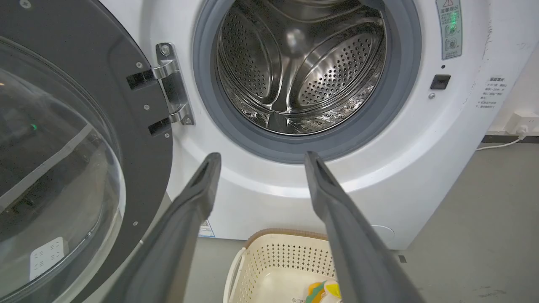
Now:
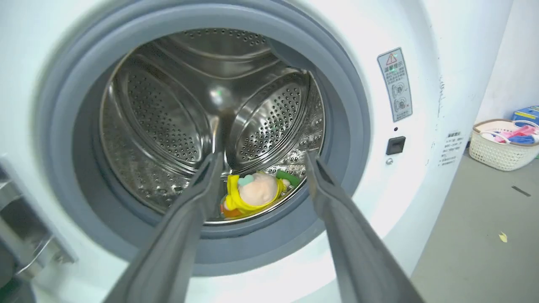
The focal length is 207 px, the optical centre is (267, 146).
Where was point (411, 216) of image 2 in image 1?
[441, 151]
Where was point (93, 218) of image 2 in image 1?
[212, 95]
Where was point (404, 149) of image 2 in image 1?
[447, 87]
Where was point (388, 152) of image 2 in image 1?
[432, 87]
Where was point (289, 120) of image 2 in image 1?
[353, 71]
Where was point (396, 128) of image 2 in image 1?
[443, 66]
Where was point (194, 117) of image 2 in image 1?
[270, 56]
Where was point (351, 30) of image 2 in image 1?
out of view
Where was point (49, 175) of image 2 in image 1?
[196, 60]
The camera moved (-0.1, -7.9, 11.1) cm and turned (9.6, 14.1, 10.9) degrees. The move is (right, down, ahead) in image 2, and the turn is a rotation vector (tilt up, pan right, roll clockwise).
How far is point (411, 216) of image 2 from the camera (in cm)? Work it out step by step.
Match in image 1: (441, 151)
Lens distortion: too large to triangulate
Depth by eye ≈ 29.5 cm
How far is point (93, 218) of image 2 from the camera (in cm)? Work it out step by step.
Match in image 1: (212, 95)
Lens distortion: small
Corrected for the turn = (212, 95) rotated by (-9.6, -14.1, -10.9) degrees = (148, 144)
Disparity in y = 144 - 218 = -74 px
Pixels from centre = 144 - 146 = -2 px
Depth = (focal length · move down - pixels from centre · move ahead) / disparity = (207 · (-7.9) - (-2) · 11.1) / (-74) = (-1635.3 - (-22.2)) / (-74) = -1613.1 / (-74) = 21.8 cm
